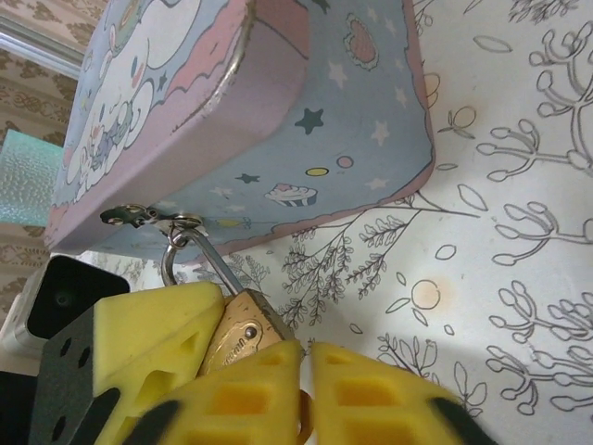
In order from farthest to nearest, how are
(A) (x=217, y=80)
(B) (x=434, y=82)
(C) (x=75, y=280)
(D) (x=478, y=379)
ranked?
(C) (x=75, y=280), (B) (x=434, y=82), (D) (x=478, y=379), (A) (x=217, y=80)

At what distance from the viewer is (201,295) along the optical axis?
0.11 metres

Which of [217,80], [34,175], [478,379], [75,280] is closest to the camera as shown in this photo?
[217,80]

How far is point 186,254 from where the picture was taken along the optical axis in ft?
0.64

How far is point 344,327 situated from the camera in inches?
4.96

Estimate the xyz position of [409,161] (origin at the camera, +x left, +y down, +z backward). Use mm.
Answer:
(-31, -17, -104)

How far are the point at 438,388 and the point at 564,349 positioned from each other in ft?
0.12

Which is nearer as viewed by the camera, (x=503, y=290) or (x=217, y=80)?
(x=217, y=80)

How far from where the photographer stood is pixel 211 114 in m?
0.07

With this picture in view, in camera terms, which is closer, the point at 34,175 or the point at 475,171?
the point at 475,171

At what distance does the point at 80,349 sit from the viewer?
10.3cm

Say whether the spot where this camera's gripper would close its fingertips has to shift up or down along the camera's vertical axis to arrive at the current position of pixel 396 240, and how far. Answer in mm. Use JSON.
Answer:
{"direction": "up", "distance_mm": 30}

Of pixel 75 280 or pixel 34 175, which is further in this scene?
pixel 34 175

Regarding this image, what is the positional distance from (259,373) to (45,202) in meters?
0.30

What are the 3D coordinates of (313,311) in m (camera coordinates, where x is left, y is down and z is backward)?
(-0.005, 0.034, -0.138)

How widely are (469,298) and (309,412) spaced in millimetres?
51

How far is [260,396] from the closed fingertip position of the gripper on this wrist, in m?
0.02

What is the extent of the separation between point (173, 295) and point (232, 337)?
0.02 metres

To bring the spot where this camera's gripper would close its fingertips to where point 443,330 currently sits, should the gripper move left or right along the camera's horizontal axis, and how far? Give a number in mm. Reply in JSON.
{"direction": "right", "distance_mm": 39}

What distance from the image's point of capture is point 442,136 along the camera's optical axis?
11.3cm

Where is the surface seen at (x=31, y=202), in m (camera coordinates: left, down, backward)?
(0.213, -0.016, -0.284)

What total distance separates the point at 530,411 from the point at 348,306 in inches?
2.31

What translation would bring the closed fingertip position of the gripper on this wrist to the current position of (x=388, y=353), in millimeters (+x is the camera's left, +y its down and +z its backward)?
(-26, 5, -18)

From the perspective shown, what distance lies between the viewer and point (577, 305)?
80 millimetres

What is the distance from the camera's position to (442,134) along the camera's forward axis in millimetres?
114

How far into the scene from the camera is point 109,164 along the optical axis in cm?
11.5

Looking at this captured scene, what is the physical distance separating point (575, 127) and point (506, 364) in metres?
0.06
